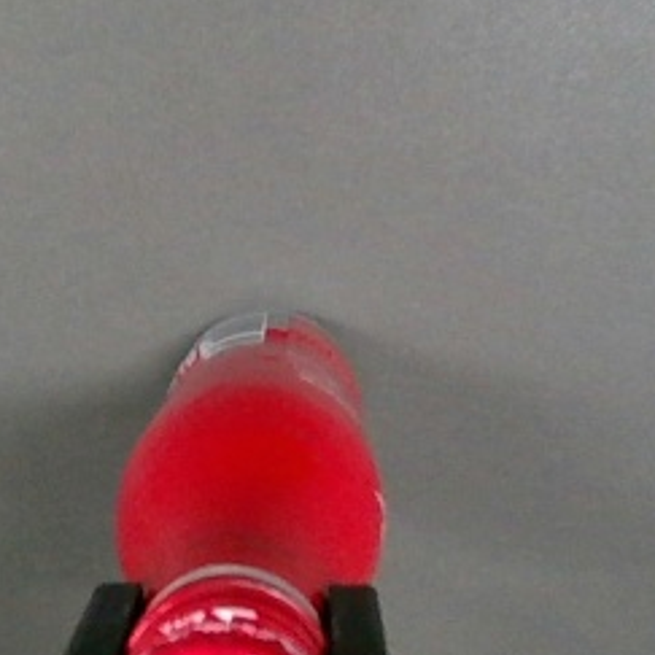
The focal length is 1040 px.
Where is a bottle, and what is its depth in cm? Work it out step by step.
Pixel: (249, 494)
Endpoints: (125, 575), (370, 575)
Size in pixels = 370 - 125 = 245 px
Real size ≈ 4.0 cm
Depth = focal length × real size / size in pixels = 1040 × 4.0 / 245 = 17.0 cm
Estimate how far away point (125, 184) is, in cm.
30.6
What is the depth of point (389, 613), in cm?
32.3
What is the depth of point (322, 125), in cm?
30.6
